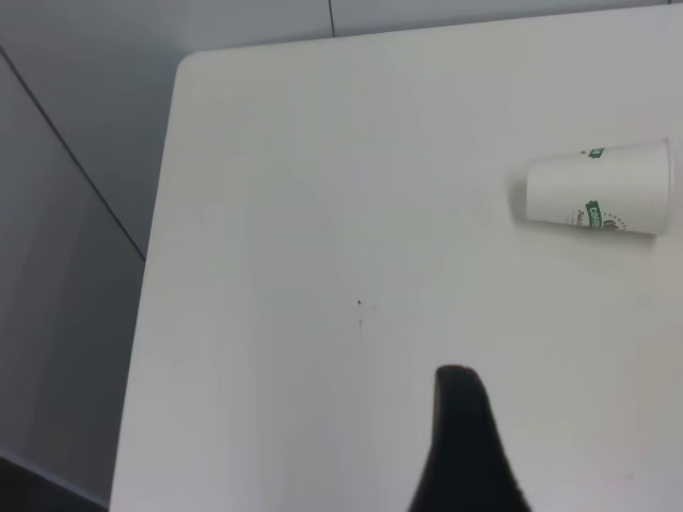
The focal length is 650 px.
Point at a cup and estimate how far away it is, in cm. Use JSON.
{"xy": [615, 189], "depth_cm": 56.7}
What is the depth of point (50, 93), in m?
0.866
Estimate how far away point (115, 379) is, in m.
1.140
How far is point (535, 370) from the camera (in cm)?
55.9
